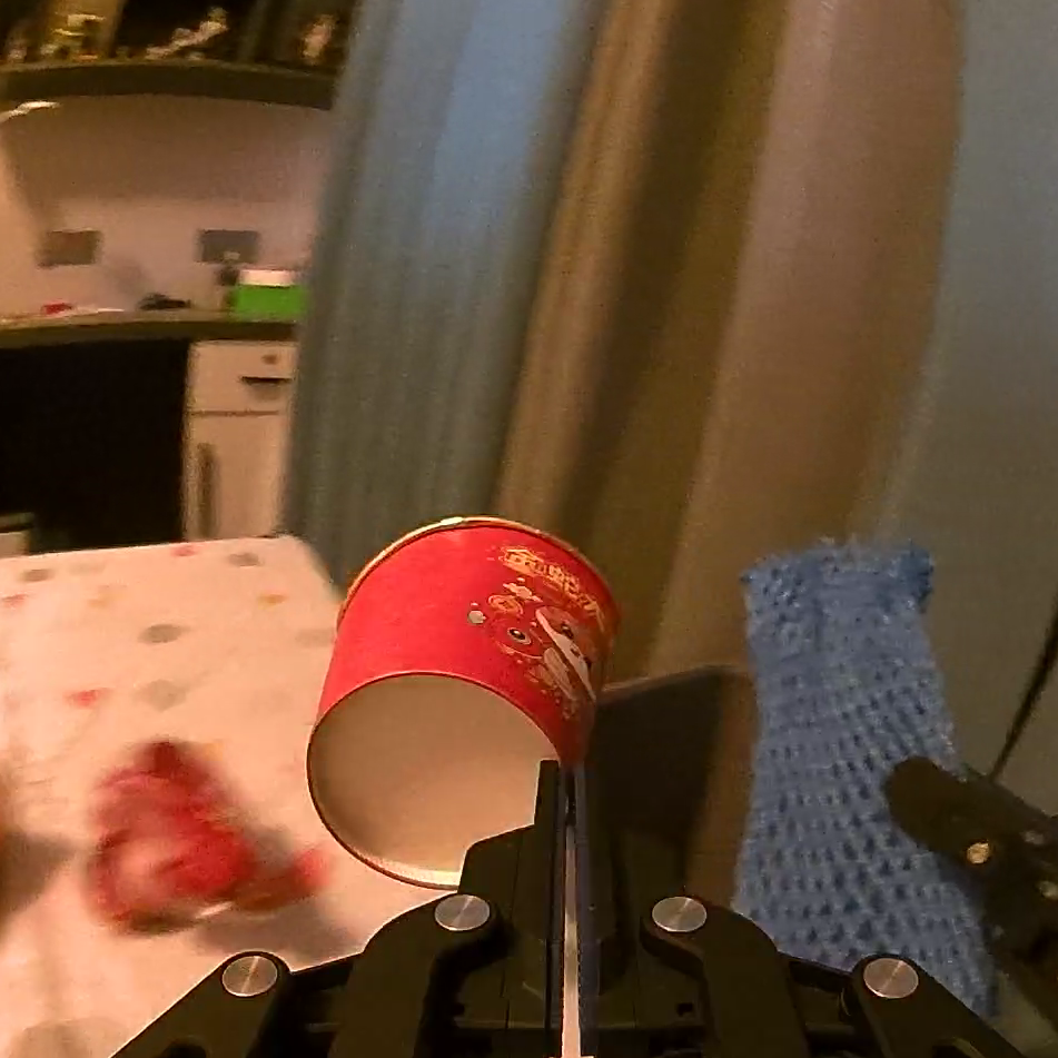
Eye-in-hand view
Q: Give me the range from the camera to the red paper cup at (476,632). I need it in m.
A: 0.135
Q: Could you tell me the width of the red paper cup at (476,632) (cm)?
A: 5.5
